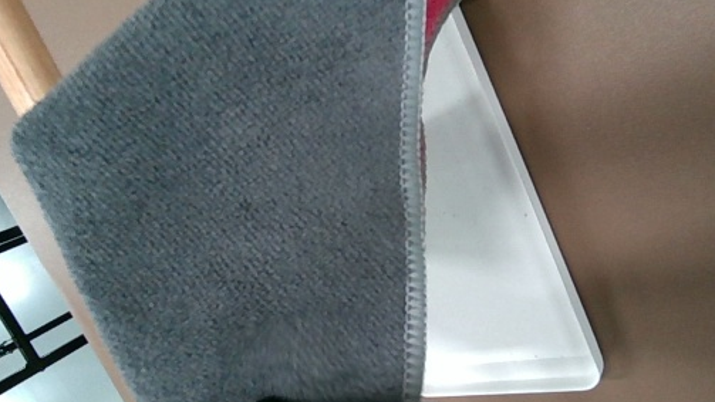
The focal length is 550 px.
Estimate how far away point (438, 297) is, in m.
0.267
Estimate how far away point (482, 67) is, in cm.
21.1
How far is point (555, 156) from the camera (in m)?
0.212
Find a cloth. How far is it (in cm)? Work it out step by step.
Position in the image: (235, 205)
Endpoints: (12, 147), (422, 200)
Apparent size = √((422 − 12)² + (200 − 147)²) = 413 px
Actual size ≈ 11.1 cm
Depth = focal length × actual size / apparent size = 550 × 11.1 / 413 = 14.8 cm
